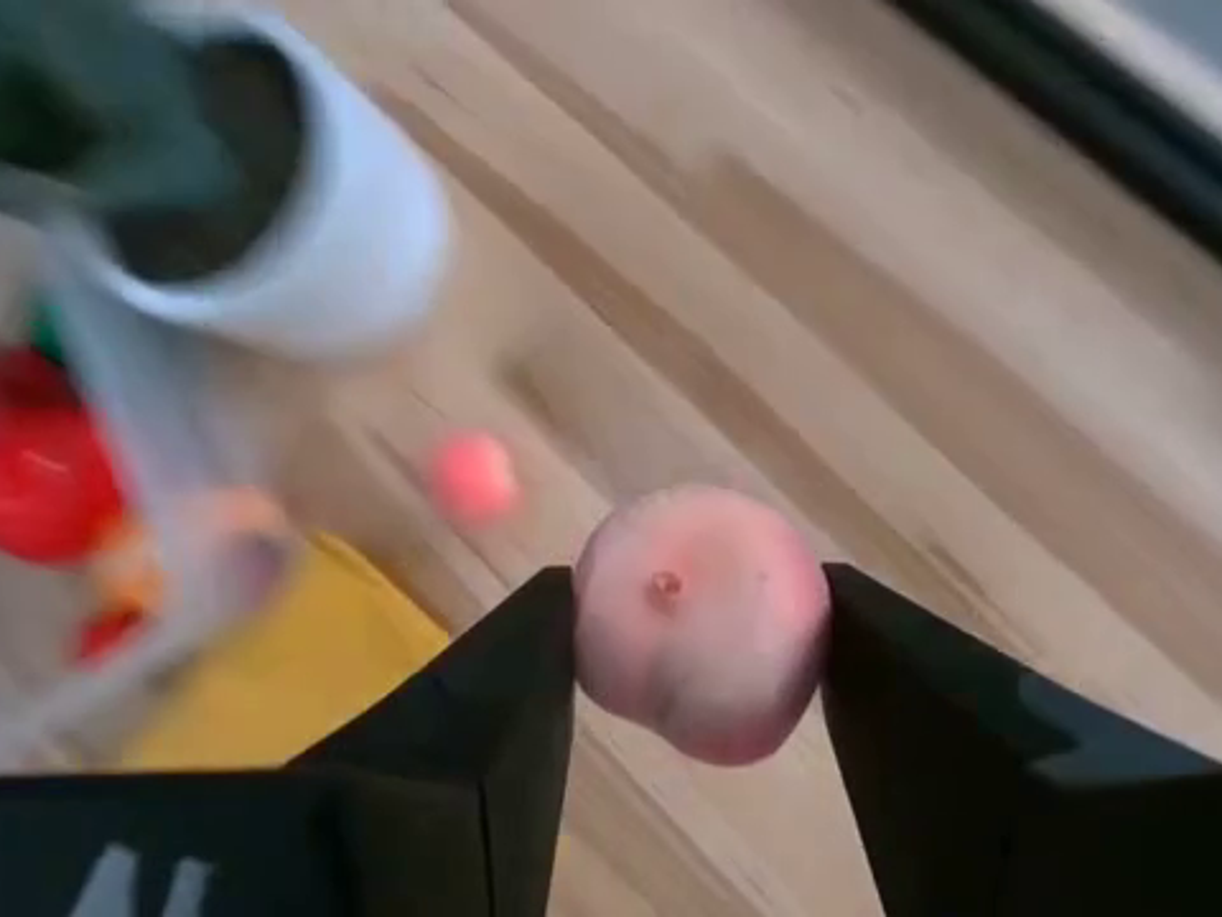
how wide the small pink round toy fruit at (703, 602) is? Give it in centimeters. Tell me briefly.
Somewhere near 3.2 cm.
